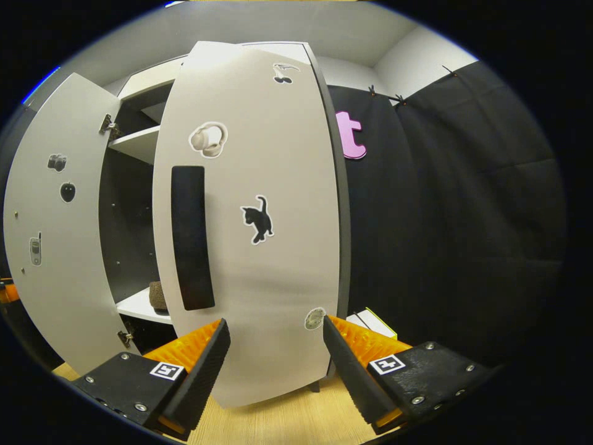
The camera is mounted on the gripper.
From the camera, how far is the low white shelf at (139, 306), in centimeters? It's about 31.6 cm away.
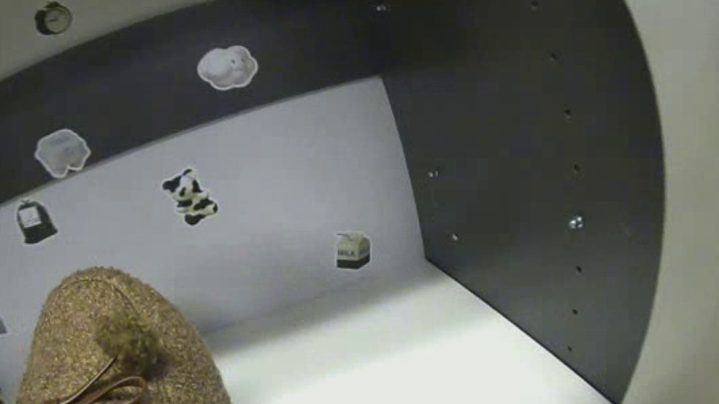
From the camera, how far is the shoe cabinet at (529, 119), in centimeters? It's about 23.2 cm away.
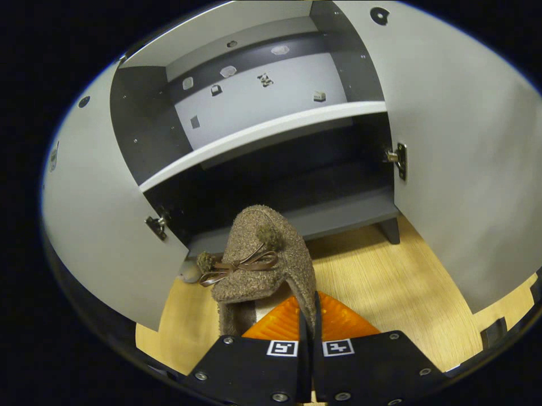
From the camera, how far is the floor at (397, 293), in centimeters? It's about 23.7 cm away.
